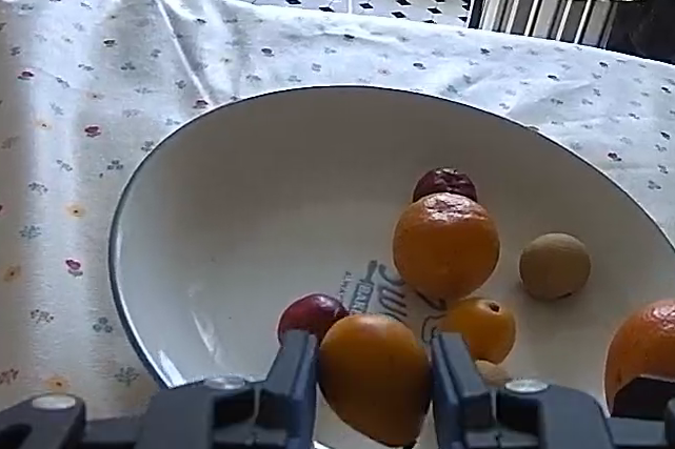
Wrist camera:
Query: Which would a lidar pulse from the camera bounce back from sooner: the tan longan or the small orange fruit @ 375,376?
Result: The small orange fruit.
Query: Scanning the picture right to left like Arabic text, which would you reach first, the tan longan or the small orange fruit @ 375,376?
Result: The tan longan.
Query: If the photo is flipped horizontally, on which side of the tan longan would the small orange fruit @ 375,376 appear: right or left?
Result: Right.
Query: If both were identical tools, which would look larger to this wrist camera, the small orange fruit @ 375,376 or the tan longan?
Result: The small orange fruit.
